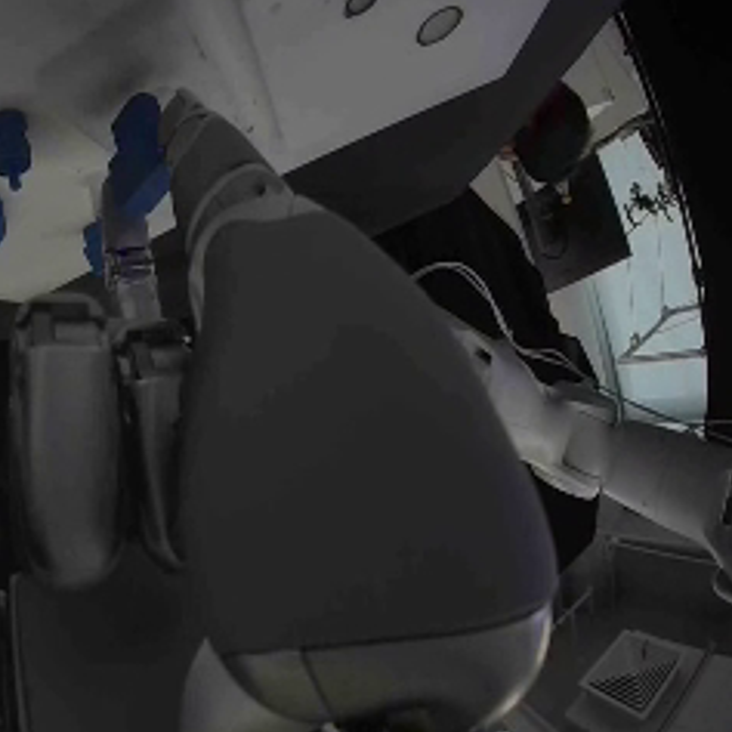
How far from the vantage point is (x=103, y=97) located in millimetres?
101

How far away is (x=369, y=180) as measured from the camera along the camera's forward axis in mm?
360

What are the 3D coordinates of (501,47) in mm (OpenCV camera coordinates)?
(89, -140, 215)

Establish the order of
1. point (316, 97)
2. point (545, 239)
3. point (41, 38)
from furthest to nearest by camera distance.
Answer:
point (545, 239), point (316, 97), point (41, 38)

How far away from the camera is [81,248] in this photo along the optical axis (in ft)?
0.685

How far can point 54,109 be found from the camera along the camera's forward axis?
98 mm

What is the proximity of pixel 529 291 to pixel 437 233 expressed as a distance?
35.5 centimetres

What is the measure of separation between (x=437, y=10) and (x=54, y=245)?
226 mm

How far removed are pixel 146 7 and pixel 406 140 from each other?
0.242 m

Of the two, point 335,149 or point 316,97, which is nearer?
point 316,97

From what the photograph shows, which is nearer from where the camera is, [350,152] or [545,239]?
[350,152]

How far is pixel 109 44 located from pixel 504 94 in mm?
299

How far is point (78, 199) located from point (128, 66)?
0.307 feet

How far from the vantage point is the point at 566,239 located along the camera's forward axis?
1.603m

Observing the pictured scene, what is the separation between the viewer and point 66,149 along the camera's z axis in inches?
4.73

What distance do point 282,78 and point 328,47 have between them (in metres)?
0.021

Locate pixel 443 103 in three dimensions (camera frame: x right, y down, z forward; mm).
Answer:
(60, -138, 264)

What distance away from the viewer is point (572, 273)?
5.299ft

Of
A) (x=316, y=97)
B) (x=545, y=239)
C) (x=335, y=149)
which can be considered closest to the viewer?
(x=316, y=97)

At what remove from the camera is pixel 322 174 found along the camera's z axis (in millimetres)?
293

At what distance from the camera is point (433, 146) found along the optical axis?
34.8 centimetres

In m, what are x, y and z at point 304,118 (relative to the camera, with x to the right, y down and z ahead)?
(-0.026, -0.096, 0.187)
